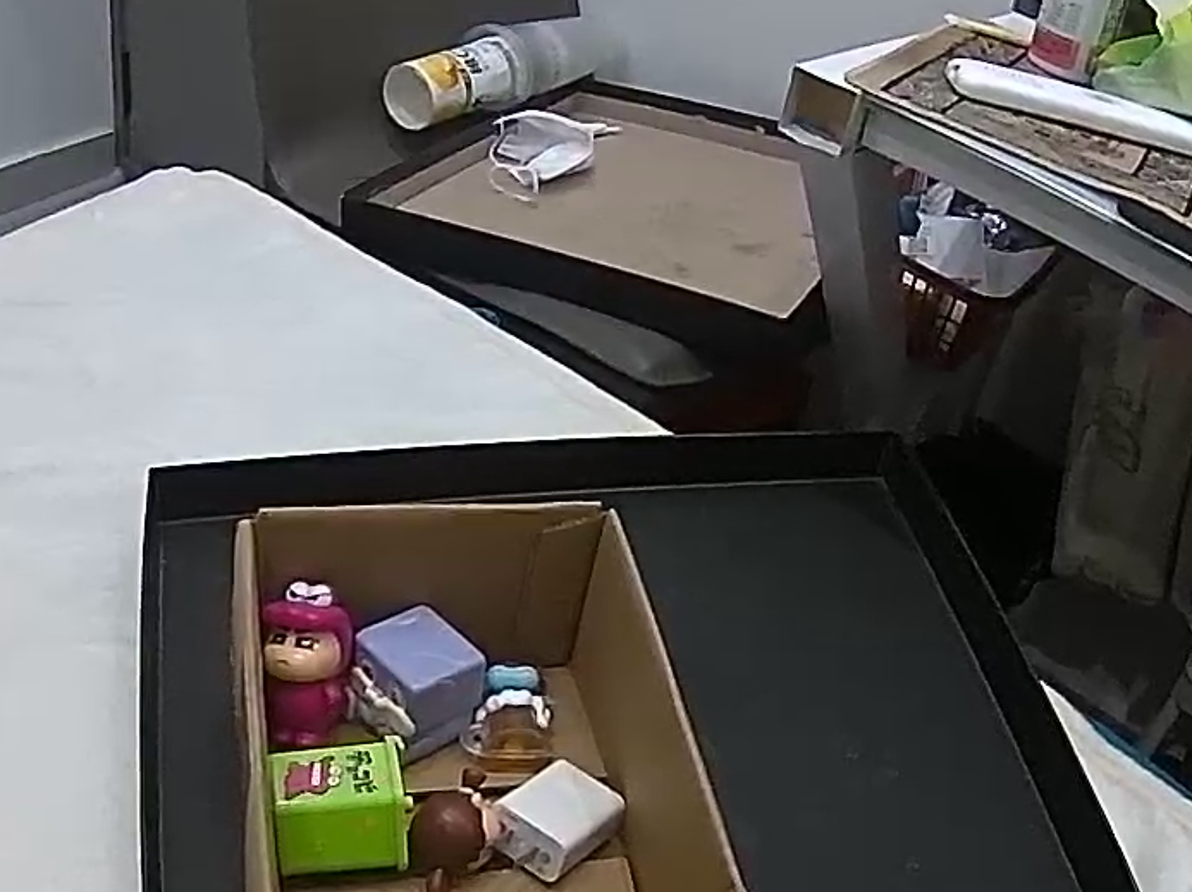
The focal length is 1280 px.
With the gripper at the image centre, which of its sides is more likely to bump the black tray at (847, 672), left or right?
right

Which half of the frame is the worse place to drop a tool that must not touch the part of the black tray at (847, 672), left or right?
right

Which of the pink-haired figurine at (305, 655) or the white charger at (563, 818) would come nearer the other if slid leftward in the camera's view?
the white charger

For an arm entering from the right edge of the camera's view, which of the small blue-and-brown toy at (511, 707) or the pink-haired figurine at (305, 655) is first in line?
the small blue-and-brown toy

